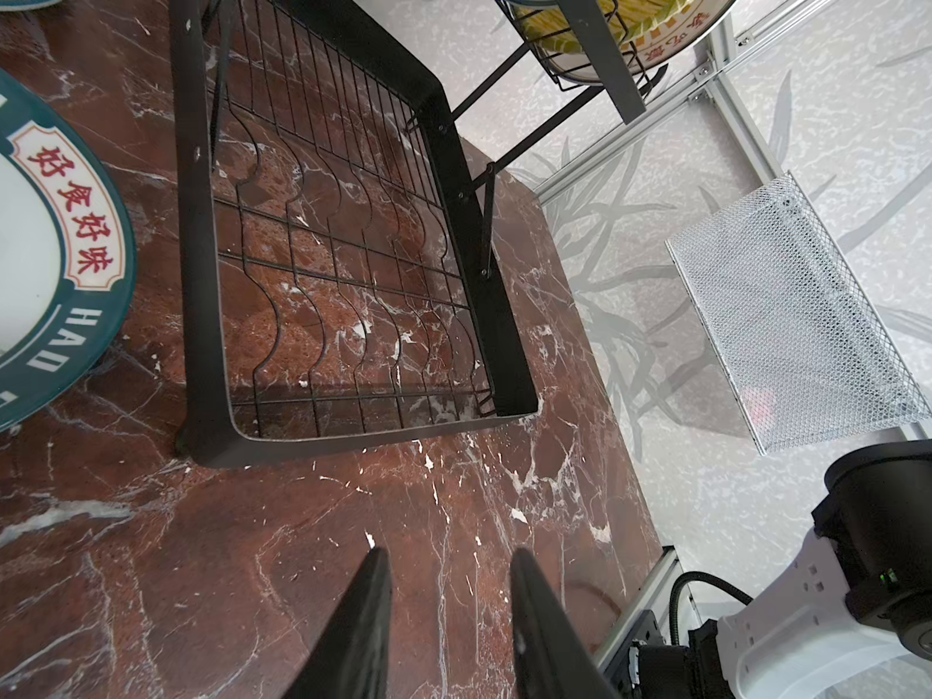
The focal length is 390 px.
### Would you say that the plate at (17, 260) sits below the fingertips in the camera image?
no

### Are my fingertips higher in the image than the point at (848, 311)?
no

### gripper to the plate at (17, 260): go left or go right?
left

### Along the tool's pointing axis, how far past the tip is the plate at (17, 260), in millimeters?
~121 mm

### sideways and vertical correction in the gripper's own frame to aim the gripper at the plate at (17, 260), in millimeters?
208 mm left / 39 mm up

